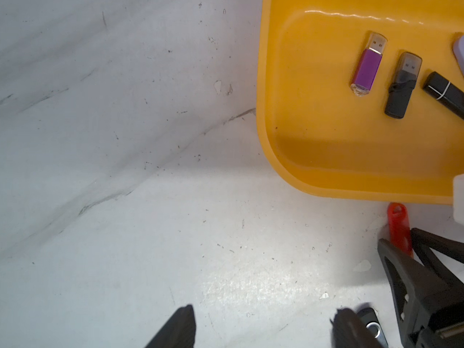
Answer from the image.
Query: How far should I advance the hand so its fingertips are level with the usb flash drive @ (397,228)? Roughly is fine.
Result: 5 in
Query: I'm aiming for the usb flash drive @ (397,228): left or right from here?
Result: right
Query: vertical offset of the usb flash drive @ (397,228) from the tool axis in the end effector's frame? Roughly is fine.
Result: down: 2 in
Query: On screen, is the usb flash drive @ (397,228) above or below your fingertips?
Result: above
